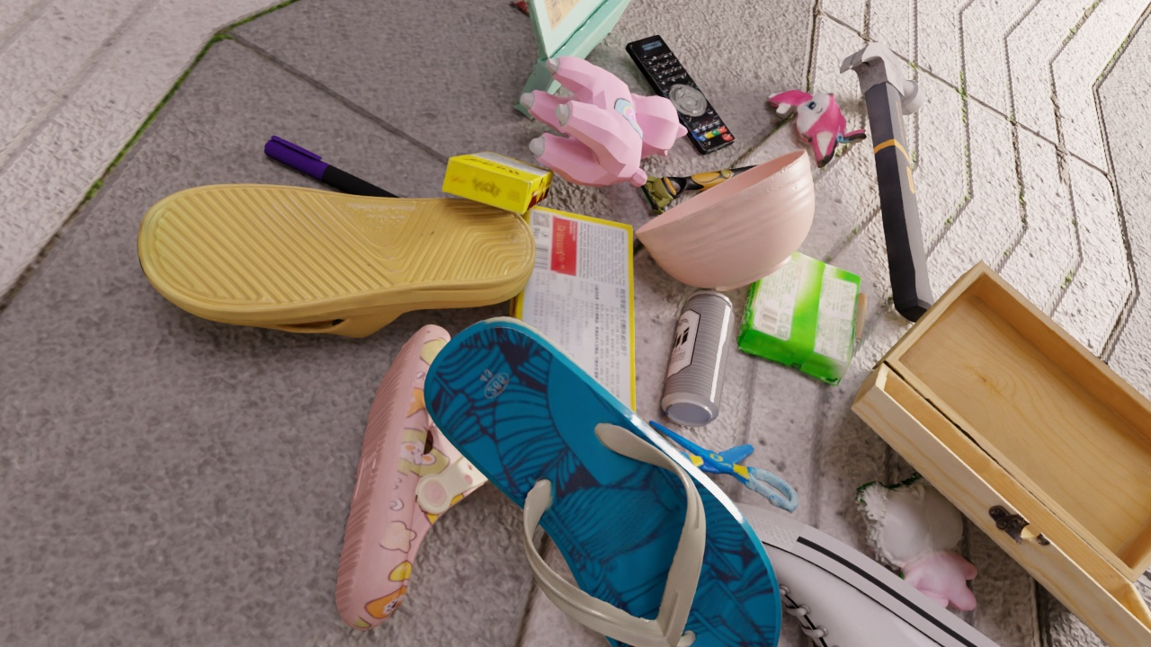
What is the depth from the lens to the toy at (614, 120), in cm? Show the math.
Edges: (532, 91), (664, 155)
Real size parallel to the image plane: about 12.8 cm
Apparent size = sqrt((664 - 532)^2 + (155 - 91)^2) = 147 px
Focal length: about 830 px
Depth = focal length * real size / apparent size = 830 * 12.8 / 147 = 72.3 cm
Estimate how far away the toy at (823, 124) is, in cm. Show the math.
Edges: (772, 94), (826, 165)
Real size parallel to the image plane: about 9.1 cm
Apparent size = sqrt((826 - 772)^2 + (165 - 94)^2) = 89 px
Depth = focal length * real size / apparent size = 830 * 9.1 / 89 = 84.9 cm
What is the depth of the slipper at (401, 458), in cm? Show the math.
Edges: (434, 324), (373, 627)
Real size parallel to the image plane: about 19.5 cm
Apparent size = sqrt((434 - 373)^2 + (627 - 324)^2) = 309 px
Depth = focal length * real size / apparent size = 830 * 19.5 / 309 = 52.4 cm
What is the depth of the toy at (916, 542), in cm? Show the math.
Edges: (916, 473), (953, 607)
Real size parallel to the image plane: about 10.4 cm
Apparent size = sqrt((953 - 916)^2 + (607 - 473)^2) = 139 px
Depth = focal length * real size / apparent size = 830 * 10.4 / 139 = 62.1 cm
